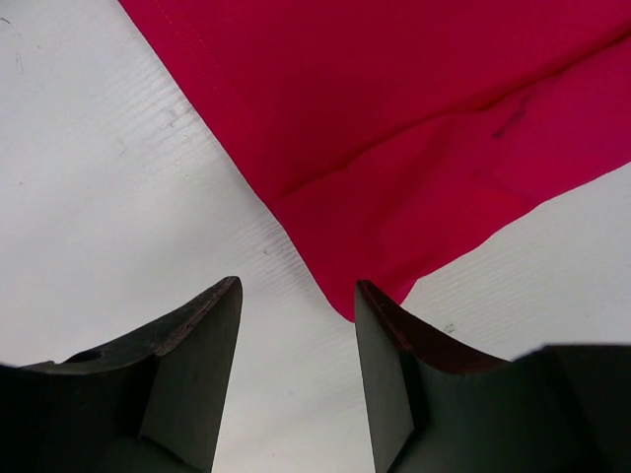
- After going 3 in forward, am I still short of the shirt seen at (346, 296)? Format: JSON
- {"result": false}
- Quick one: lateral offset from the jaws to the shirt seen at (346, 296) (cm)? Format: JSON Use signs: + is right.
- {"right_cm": 2.5}
